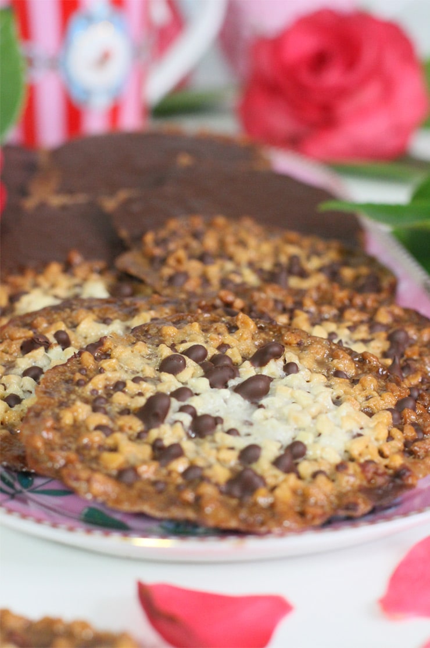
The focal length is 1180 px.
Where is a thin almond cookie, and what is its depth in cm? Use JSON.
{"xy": [255, 262], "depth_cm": 32.0}
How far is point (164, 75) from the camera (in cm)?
45.8
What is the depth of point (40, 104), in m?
0.427
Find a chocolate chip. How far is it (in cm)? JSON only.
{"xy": [244, 484], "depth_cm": 24.3}
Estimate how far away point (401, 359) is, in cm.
28.3
